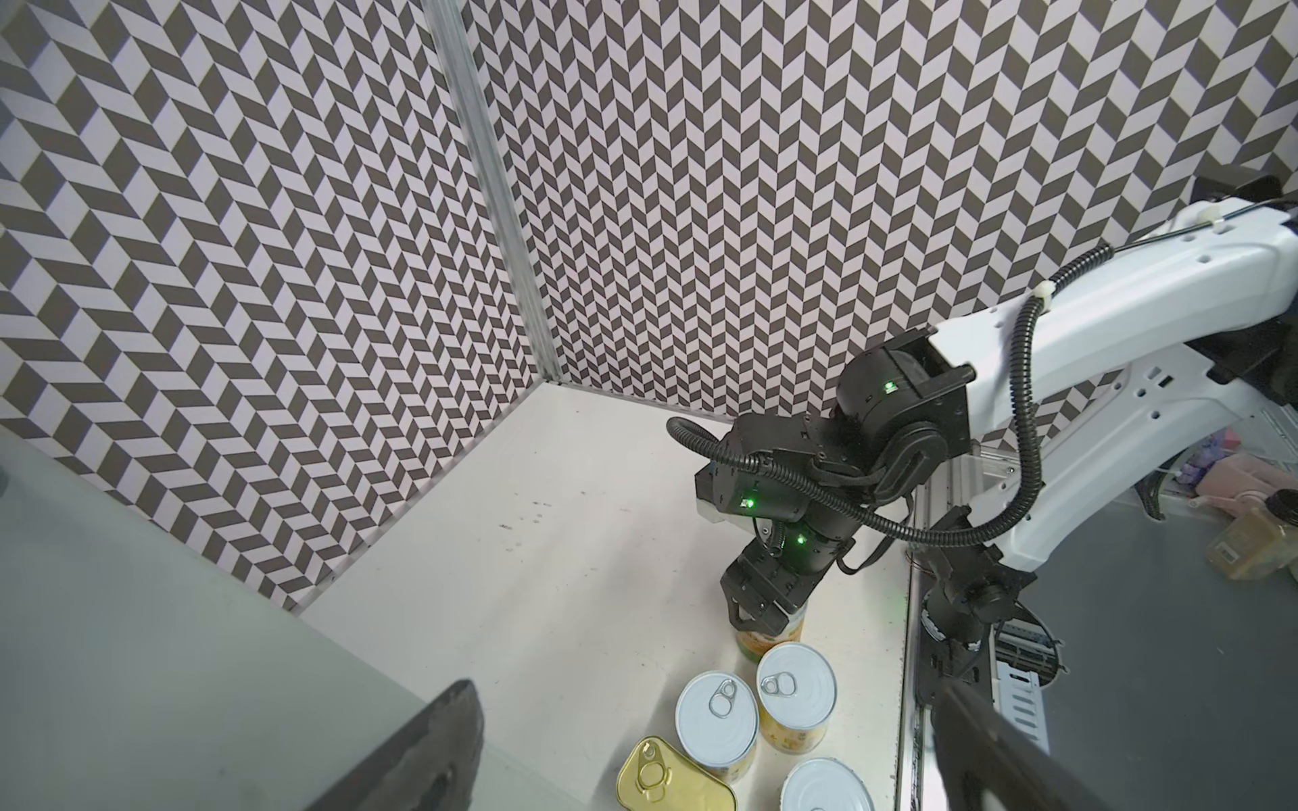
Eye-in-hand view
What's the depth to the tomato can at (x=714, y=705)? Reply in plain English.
Depth: 41.7 centimeters.
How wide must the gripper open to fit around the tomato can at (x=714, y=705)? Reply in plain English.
7.3 centimeters
